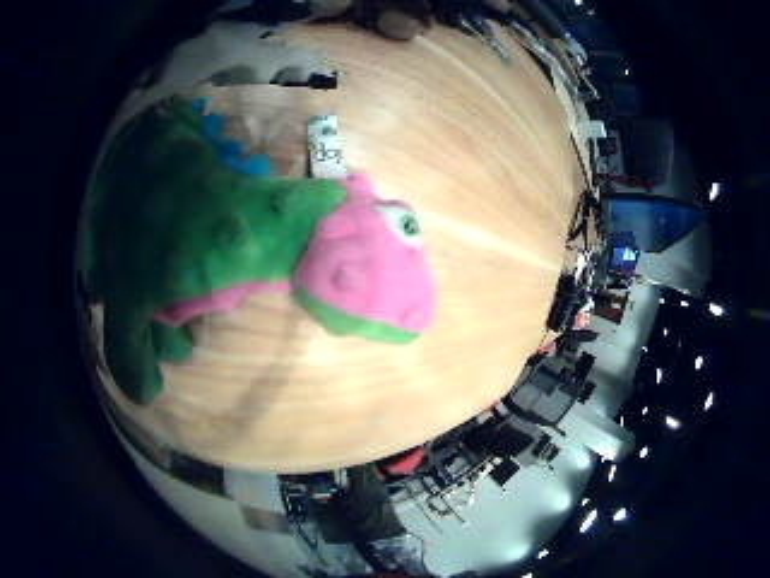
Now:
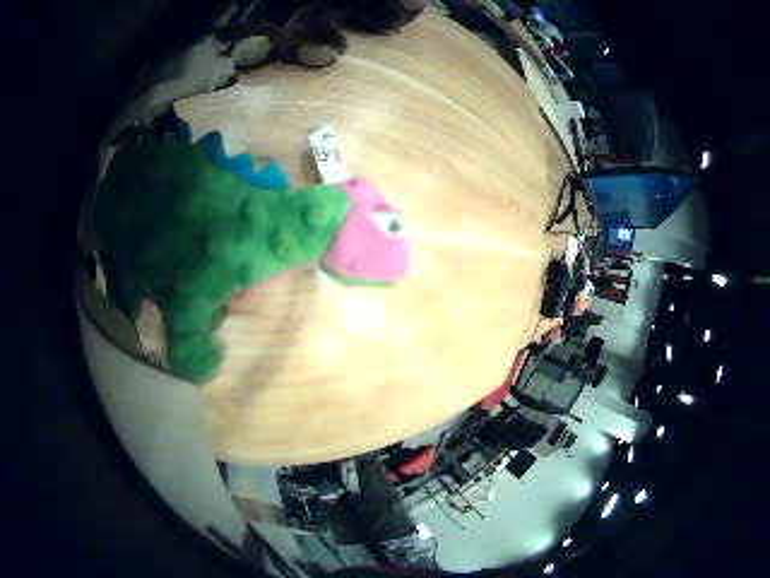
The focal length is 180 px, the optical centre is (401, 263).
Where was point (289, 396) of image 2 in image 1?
[313, 405]
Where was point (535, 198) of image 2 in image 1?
[560, 212]
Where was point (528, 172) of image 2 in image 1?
[558, 185]
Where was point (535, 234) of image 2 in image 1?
[557, 247]
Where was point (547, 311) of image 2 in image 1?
[554, 324]
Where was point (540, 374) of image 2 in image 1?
[530, 384]
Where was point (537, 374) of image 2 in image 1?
[528, 384]
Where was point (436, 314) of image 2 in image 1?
[474, 320]
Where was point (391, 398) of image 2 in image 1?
[416, 405]
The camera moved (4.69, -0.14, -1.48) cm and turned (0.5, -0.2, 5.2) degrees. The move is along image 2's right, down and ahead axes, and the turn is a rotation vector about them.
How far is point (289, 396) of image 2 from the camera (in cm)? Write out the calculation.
Same point in image 1: (313, 405)
Lens distortion: too large to triangulate
Estimated depth: about 13.4 cm
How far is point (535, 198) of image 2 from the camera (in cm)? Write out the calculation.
Same point in image 1: (560, 212)
Lens distortion: too large to triangulate
Estimated depth: about 28.5 cm
